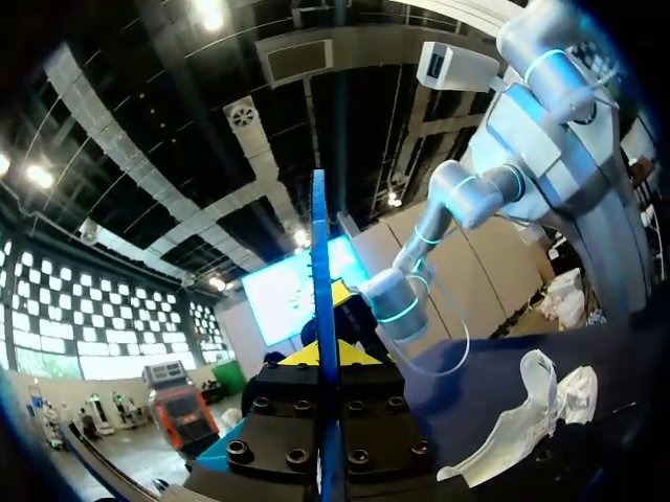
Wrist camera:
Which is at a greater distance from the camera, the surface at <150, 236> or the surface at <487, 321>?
The surface at <150, 236> is the farther one.

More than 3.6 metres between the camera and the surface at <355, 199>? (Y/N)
Y.

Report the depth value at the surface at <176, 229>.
It's roughly 4.93 metres from the lens.

